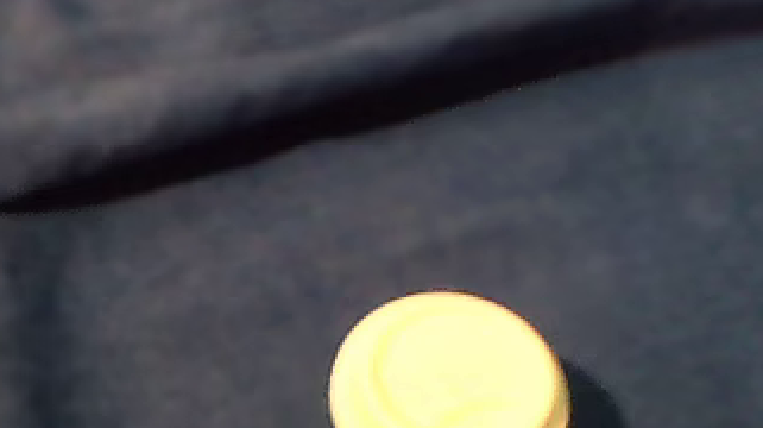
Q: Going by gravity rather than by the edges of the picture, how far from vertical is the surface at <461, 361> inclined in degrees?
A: 89 deg.
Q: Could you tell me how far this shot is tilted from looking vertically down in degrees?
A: 43 deg.
